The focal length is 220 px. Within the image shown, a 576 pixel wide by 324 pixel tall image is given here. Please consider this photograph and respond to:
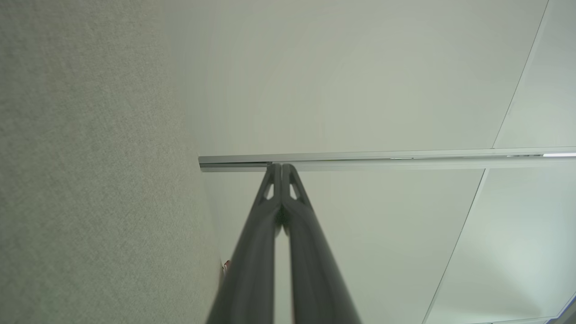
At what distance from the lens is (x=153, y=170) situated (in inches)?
10.40

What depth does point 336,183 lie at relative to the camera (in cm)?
80.2

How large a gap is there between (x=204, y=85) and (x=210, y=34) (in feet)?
0.46

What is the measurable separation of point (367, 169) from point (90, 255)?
0.74m

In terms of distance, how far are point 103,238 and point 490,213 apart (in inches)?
45.10

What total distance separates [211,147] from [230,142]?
0.224 feet

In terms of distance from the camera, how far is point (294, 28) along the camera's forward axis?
22.97 inches

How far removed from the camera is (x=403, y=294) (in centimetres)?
107.3

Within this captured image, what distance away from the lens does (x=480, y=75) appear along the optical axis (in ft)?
2.11

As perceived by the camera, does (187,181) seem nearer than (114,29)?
No

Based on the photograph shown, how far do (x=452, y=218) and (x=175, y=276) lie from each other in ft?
3.22

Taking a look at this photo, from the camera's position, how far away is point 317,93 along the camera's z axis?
26.02 inches

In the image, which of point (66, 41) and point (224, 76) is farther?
point (224, 76)

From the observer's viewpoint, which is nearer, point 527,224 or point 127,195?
point 127,195

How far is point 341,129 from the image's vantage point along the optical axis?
2.338 ft

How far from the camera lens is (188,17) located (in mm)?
566

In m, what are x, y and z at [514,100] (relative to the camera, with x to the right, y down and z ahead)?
(0.725, -0.198, 0.676)

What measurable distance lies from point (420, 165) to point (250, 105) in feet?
2.00

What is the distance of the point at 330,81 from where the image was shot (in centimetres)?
64.6

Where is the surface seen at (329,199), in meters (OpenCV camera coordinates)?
(0.153, 0.140, 0.832)

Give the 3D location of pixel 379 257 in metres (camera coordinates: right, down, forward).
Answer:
(0.391, 0.410, 0.961)

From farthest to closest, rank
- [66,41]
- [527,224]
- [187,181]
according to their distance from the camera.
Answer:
[527,224] > [187,181] > [66,41]

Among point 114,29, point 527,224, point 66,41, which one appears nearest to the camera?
point 66,41
